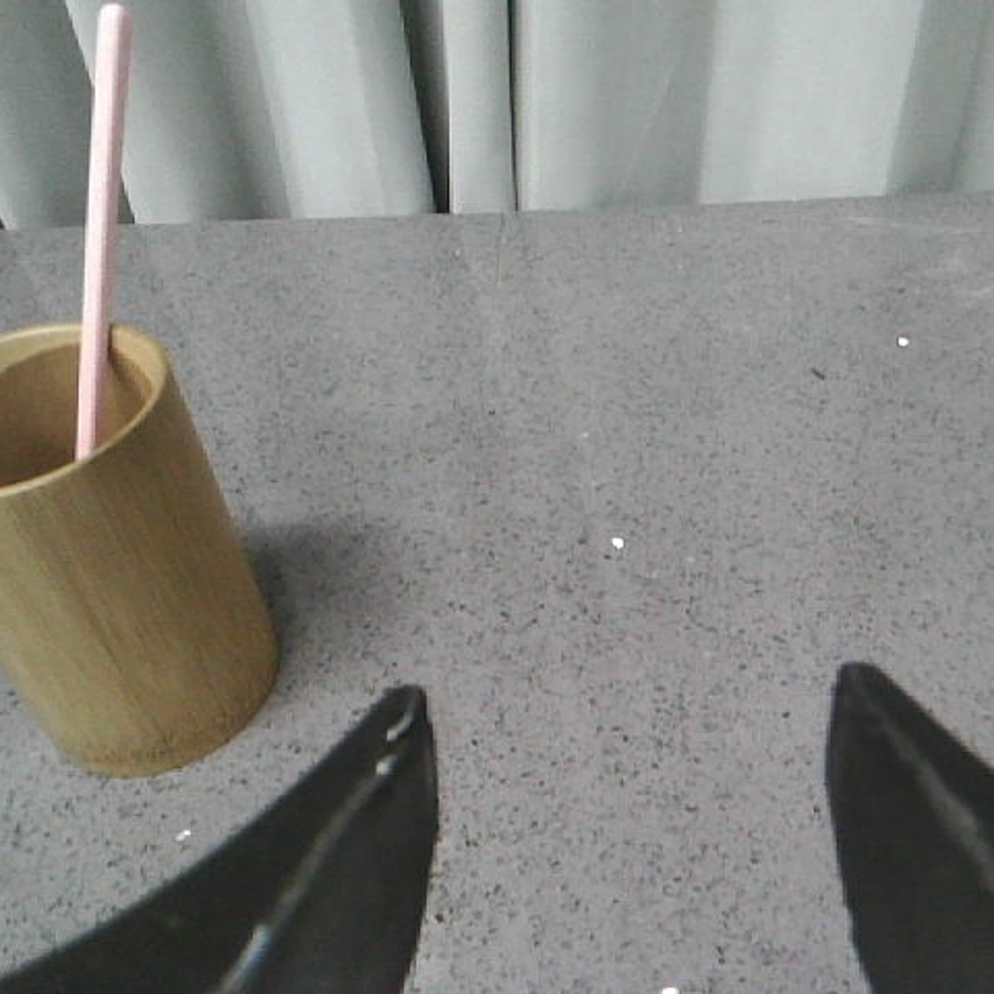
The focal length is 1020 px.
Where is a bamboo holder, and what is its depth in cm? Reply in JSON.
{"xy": [117, 605], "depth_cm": 28.9}
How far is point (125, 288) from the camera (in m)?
0.584
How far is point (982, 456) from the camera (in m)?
0.456
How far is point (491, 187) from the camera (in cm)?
64.0
